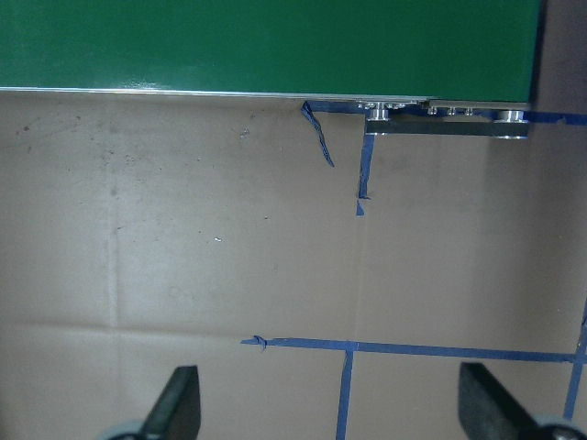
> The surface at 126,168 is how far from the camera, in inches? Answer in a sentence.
From the viewpoint of this photo, the surface at 126,168 is 16.4 in away.
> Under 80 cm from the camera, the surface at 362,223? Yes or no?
Yes
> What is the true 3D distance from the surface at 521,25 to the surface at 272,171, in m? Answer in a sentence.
Going straight from the surface at 521,25 to the surface at 272,171 covers 0.236 m.
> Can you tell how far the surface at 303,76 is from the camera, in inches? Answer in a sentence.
The camera is separated from the surface at 303,76 by 12.9 in.
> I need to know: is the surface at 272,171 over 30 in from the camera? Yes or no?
No
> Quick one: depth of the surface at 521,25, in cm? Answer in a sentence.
In camera coordinates, the surface at 521,25 has a depth of 31.9 cm.
